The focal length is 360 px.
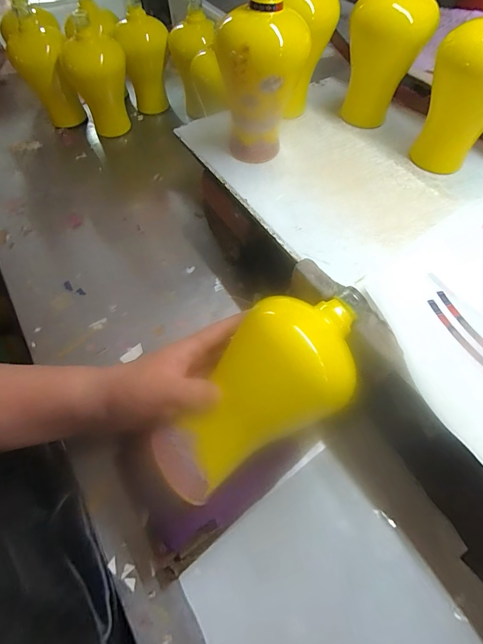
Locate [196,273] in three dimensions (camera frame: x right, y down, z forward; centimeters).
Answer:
(-6.8, -8.3, 52.8)

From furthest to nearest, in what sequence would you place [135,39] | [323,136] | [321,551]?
[135,39], [323,136], [321,551]

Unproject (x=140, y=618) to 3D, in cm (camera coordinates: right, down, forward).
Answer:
(-8.5, 23.3, 37.1)

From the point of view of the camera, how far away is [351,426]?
1.379 feet

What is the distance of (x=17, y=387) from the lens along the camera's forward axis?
13.69 inches

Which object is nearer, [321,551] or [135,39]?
[321,551]

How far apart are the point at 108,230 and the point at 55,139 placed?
280 mm

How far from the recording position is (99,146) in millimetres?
645

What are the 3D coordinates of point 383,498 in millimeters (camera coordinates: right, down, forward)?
(138, 158, 407)

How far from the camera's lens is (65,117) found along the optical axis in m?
0.686

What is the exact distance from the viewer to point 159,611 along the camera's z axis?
373 millimetres

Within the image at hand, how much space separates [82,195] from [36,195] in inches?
2.99

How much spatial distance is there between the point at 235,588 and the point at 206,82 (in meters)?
0.658

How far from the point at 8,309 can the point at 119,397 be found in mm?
831

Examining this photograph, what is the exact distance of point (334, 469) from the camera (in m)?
0.416

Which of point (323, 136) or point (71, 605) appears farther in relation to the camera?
point (323, 136)

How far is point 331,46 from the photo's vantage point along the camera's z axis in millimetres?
531

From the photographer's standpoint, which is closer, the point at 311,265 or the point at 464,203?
the point at 311,265

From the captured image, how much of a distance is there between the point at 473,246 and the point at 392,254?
3.79 inches

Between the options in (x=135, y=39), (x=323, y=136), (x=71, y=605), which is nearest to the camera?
(x=71, y=605)

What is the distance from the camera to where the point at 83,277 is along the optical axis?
513mm

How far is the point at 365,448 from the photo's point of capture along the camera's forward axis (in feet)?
1.375

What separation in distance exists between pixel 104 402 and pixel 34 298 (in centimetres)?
25.7
